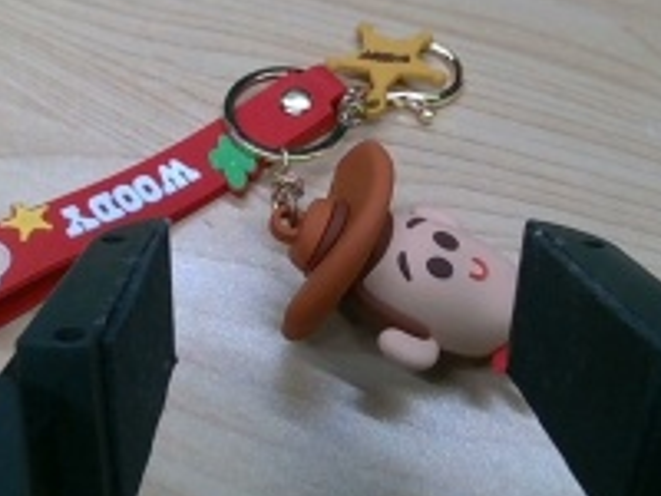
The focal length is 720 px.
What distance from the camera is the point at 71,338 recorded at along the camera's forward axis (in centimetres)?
7.3

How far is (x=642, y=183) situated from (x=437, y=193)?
0.050 meters

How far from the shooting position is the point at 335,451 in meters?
0.138

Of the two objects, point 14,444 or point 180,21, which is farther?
point 180,21

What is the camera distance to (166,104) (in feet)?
0.582

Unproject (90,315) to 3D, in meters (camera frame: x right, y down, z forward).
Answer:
(-0.026, 0.007, 0.075)

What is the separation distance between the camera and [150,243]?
9.6 cm

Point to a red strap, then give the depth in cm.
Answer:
(67, 226), 14.7 cm

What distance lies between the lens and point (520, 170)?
0.576 feet

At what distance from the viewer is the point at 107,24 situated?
189 mm

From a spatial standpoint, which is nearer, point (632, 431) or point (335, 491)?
point (632, 431)

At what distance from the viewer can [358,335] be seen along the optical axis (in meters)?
0.150

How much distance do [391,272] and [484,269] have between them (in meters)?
0.018

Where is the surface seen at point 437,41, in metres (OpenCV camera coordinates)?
(0.029, -0.056, 0.196)

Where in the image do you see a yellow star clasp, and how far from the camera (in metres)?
(391, 64), 0.182 metres

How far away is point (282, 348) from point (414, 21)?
0.338ft

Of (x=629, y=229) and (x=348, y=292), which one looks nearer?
(x=348, y=292)

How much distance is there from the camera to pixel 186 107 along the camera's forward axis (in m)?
0.177

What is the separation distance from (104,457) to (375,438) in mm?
76
